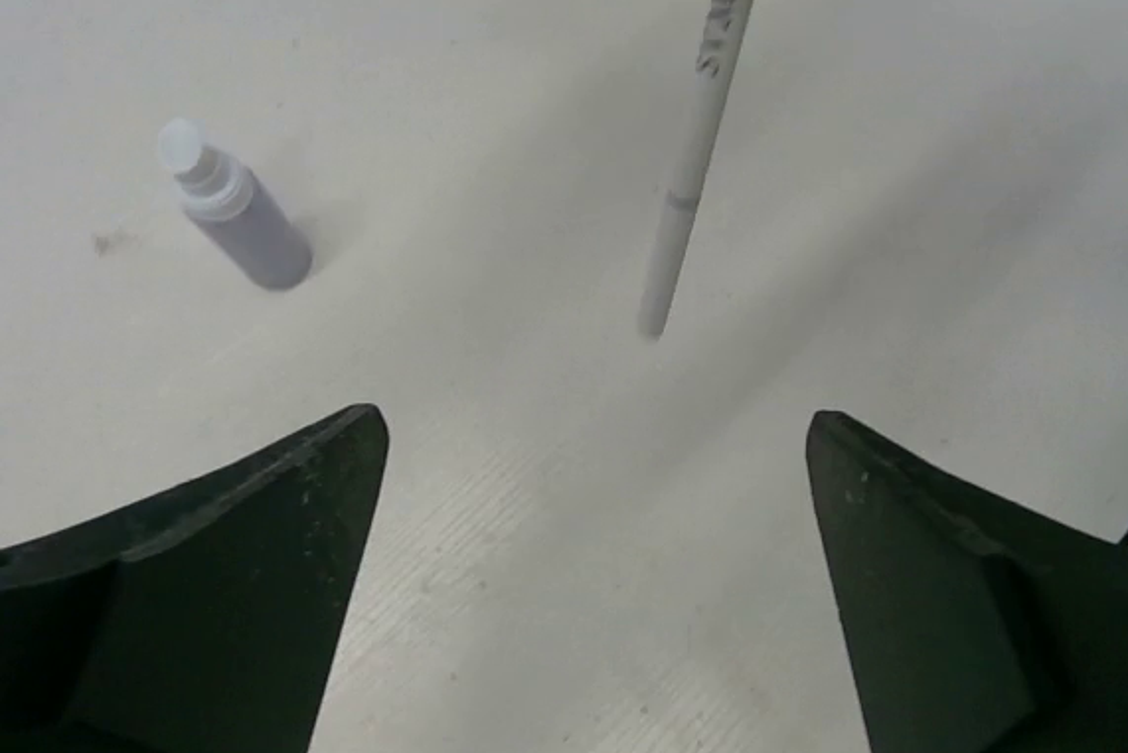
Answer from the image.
Question: Would moving the grey-purple bottle left or right bring it to the horizontal centre of the image?
1) left
2) right
Answer: 2) right

Question: I'm curious, is the grey-purple bottle narrower than 52mm?
1) No
2) Yes
Answer: 2) Yes

